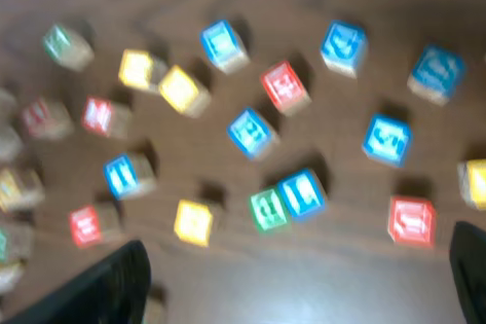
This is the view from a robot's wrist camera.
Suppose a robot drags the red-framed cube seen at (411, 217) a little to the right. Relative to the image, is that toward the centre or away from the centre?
away from the centre
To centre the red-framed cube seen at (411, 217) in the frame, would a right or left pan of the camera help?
right
